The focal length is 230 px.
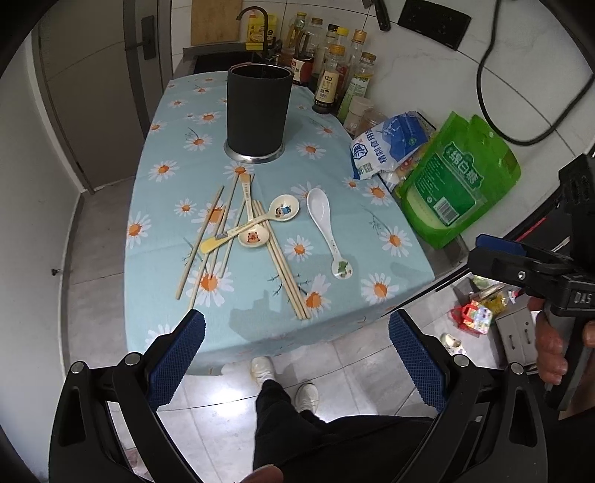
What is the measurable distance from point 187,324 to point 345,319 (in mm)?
258

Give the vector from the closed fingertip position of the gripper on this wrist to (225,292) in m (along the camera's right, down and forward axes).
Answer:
(-0.092, 0.021, 0.142)

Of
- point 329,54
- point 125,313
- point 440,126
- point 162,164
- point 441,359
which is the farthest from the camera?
point 329,54

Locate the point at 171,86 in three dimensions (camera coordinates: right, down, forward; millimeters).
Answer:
(-431, -548, 543)

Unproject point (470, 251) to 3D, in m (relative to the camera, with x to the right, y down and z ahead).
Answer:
(0.108, 0.002, 0.115)

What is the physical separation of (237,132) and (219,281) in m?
0.251

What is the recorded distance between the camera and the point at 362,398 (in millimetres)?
990

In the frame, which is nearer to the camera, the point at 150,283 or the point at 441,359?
the point at 441,359

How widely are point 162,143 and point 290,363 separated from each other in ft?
3.440

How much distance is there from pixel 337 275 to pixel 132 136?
1605 mm

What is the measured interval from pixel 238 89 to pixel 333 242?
0.898ft

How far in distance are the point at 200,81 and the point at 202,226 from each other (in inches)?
24.44

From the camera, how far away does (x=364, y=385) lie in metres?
1.026

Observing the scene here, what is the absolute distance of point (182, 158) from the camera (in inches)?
14.71

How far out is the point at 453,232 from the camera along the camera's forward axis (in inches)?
12.87

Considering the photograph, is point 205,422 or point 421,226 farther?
point 205,422

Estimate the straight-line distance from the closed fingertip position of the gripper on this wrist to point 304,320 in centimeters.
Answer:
15.2

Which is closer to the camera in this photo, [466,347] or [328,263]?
[328,263]

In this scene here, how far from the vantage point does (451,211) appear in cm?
31.2

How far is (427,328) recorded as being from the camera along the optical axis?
123.4 centimetres

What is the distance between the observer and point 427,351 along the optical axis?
7.3 centimetres

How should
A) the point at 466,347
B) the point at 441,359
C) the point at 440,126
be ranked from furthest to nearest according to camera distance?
the point at 466,347 → the point at 440,126 → the point at 441,359

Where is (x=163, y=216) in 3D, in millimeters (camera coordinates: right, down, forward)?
(-208, -49, 308)

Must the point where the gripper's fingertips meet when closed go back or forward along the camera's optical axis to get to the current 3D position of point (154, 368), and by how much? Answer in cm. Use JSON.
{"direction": "back", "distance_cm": 6.9}

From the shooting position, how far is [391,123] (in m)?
0.381

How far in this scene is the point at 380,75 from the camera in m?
0.407

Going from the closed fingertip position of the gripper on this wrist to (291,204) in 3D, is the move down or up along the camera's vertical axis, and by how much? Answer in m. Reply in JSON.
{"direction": "up", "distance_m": 0.102}
